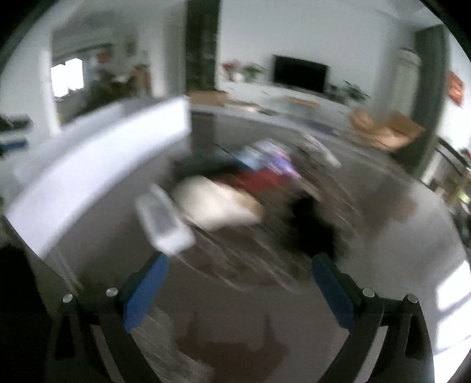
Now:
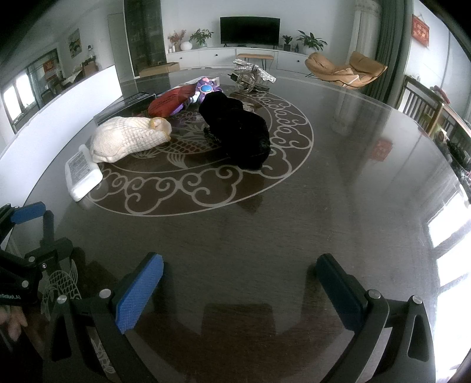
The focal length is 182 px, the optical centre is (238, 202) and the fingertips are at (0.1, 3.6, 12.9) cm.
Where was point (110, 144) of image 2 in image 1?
[204, 211]
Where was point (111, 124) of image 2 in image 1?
[203, 189]
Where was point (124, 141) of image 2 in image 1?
[218, 212]
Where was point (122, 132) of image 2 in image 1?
[216, 203]
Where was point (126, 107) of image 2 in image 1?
[211, 169]
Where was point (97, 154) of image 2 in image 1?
[188, 215]
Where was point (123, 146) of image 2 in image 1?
[217, 218]
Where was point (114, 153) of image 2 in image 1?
[208, 222]
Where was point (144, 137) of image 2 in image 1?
[238, 215]
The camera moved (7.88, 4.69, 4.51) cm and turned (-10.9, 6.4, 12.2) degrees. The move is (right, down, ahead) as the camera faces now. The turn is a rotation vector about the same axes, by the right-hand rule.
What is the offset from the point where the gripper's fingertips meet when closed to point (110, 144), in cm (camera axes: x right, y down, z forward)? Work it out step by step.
Match in image 1: (204, 211)
Lens distortion: too large to triangulate
Depth by eye ≈ 15.5 cm
Right of the camera ≈ -14.1 cm
Down from the camera ≈ -6.3 cm
From the fingertips = (right, down, depth) - fingertips = (-14.1, -6.3, 15.5) - (0.1, 3.6, 12.9) = (-14.2, -9.9, 2.6) cm
Between the fingers? no
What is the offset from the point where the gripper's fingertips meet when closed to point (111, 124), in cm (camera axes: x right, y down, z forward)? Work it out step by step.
Match in image 1: (203, 189)
Lens distortion: too large to triangulate
Depth by eye ≈ 15.6 cm
Right of the camera ≈ -14.6 cm
Down from the camera ≈ -8.9 cm
From the fingertips = (right, down, depth) - fingertips = (-14.6, -8.9, 15.6) - (0.1, 3.6, 12.9) = (-14.7, -12.5, 2.7) cm
Between the fingers? no
